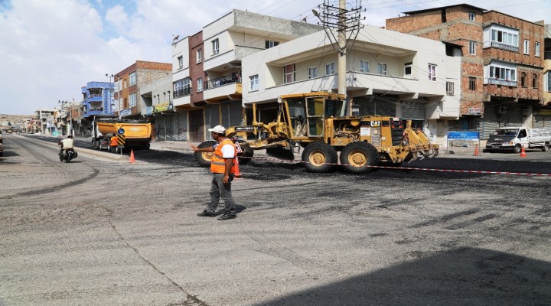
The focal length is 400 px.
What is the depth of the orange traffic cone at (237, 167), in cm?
718.0
